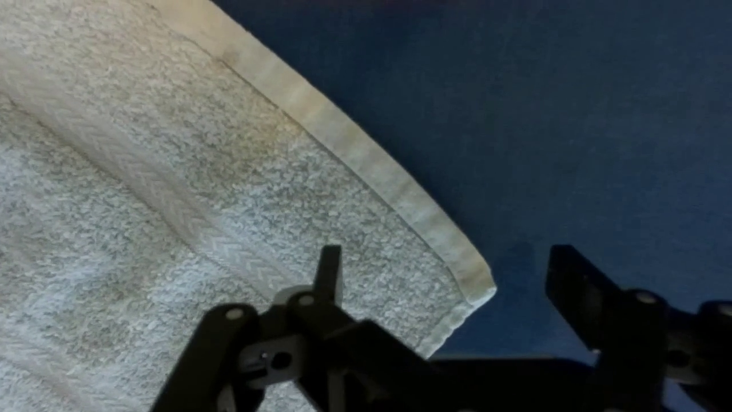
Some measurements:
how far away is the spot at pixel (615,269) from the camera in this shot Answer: It's 18.2 centimetres away.
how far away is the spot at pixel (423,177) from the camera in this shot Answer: It's 17.4 centimetres away.
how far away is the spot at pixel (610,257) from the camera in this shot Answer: It's 18.0 centimetres away.
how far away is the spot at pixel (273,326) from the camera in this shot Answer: It's 11.4 centimetres away.
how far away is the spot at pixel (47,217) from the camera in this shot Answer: It's 17.1 centimetres away.
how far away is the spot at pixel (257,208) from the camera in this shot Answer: It's 17.2 centimetres away.
